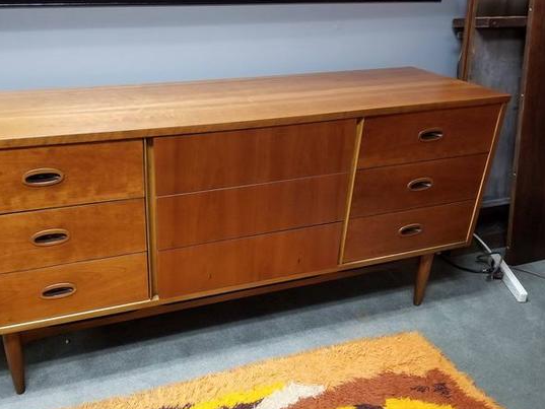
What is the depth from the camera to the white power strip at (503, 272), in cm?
209.0
